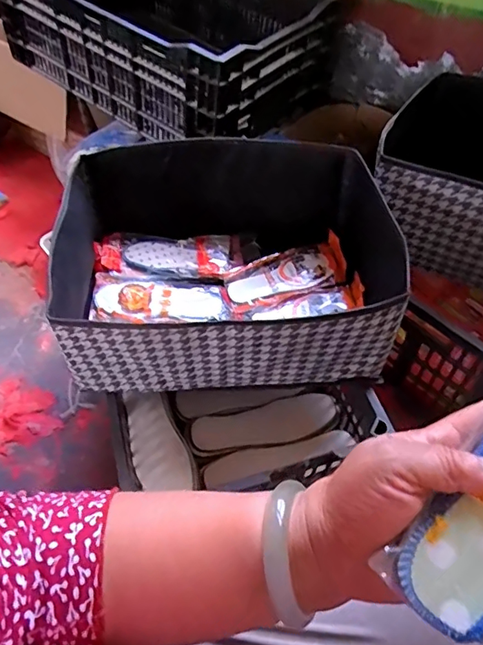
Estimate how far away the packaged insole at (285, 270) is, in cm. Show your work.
Edges: (227, 295), (343, 255)
True size: about 19.2 cm
Apparent size = sqrt((343 - 227)^2 + (295 - 255)^2) = 123 px
Focal length: about 500 px
Depth = focal length * true size / apparent size = 500 * 19.2 / 123 = 78.0 cm
